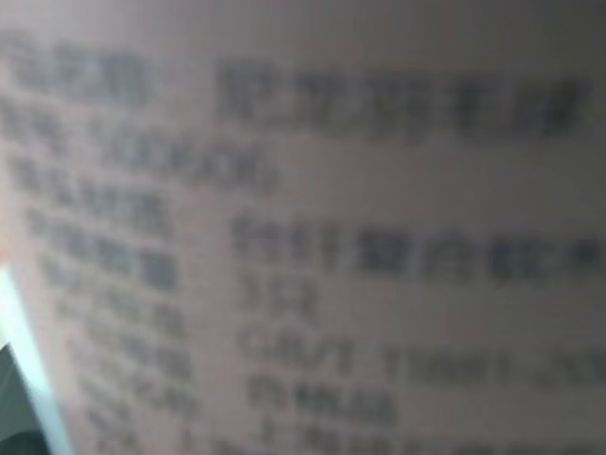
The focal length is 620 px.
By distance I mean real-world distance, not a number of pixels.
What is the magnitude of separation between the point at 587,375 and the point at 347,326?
2.6 centimetres

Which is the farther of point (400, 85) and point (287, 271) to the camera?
point (287, 271)

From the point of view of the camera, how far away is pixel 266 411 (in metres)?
0.08

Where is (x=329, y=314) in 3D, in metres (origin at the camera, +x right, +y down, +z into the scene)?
(0.003, 0.009, 0.066)

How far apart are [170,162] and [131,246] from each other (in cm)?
1.3

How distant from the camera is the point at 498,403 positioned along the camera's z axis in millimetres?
70

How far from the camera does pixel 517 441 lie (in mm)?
74

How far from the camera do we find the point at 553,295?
0.154 ft

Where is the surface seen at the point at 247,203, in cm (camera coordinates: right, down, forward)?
(-0.5, -0.2, 6.1)

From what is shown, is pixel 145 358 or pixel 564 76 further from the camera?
pixel 145 358

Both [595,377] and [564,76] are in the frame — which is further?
[595,377]

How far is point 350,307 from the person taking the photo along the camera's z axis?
0.06 m

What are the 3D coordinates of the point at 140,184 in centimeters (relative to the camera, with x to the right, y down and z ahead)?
(-1.7, -0.4, 6.4)

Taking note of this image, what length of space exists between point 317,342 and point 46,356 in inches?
1.14

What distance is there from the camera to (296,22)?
3.9cm

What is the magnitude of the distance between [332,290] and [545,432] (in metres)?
0.03

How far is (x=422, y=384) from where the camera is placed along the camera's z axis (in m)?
0.07

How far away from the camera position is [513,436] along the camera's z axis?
2.89 inches

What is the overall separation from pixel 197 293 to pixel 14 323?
19mm

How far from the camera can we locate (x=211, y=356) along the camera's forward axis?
75mm
